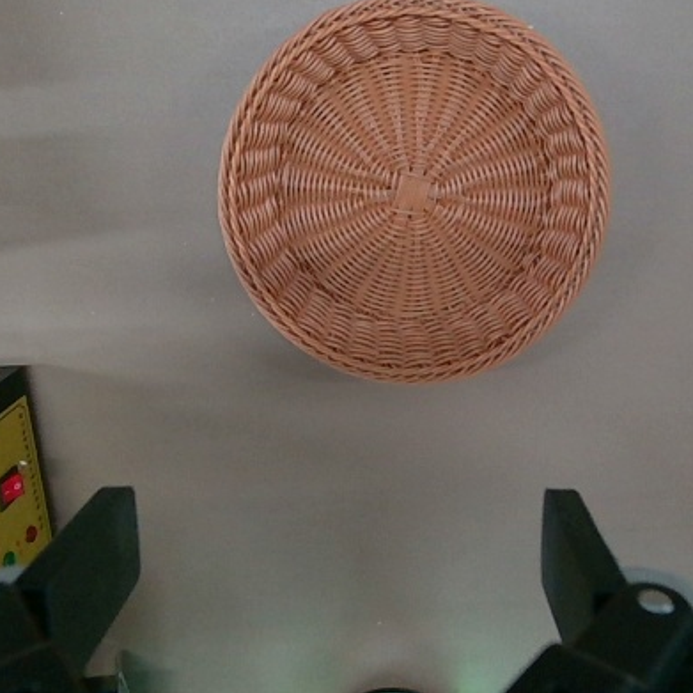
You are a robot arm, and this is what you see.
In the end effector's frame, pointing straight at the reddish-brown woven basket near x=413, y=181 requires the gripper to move up.
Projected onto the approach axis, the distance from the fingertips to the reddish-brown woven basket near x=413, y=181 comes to 16.0 in.
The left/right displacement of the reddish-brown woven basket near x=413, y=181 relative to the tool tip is 1.1 in right.
